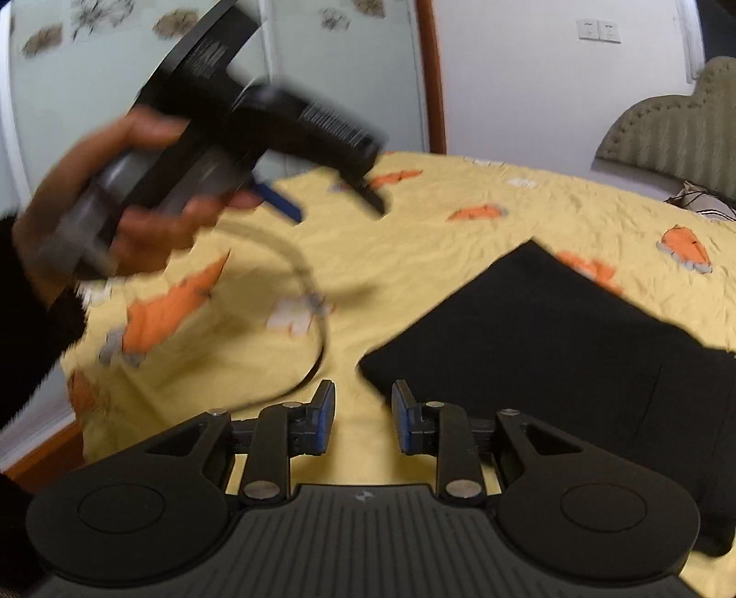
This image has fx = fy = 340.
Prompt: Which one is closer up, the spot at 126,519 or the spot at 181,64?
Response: the spot at 126,519

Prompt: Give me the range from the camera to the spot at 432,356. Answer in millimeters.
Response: 209 mm

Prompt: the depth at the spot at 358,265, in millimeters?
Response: 369 mm

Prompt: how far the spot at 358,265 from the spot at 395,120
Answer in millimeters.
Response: 1228 mm

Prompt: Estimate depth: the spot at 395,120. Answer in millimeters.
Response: 1325 mm

